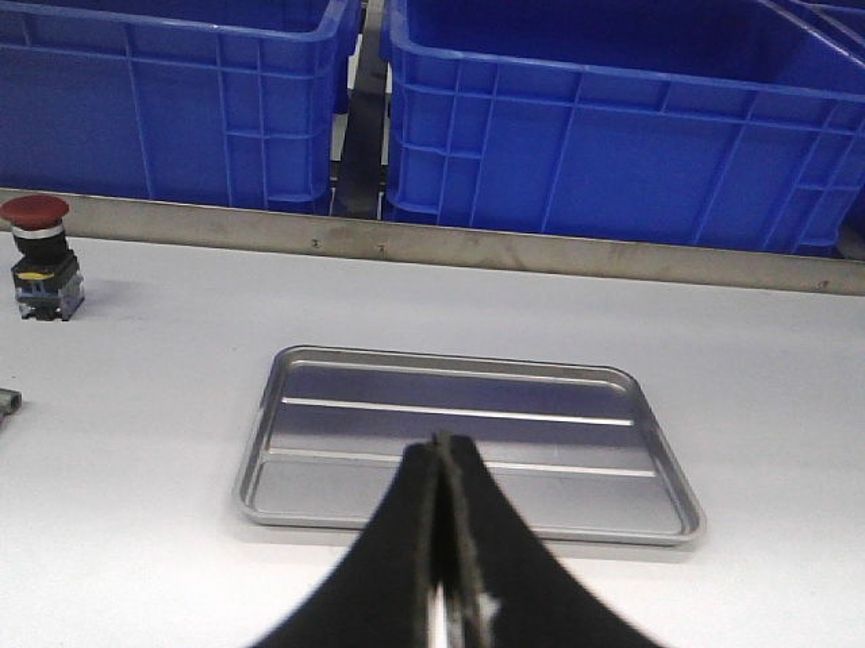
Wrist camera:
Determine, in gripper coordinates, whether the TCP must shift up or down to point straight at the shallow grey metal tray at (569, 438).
Down.
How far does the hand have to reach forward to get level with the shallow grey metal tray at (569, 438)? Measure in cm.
Approximately 24.8 cm.
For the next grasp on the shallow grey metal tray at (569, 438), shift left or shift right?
Right.
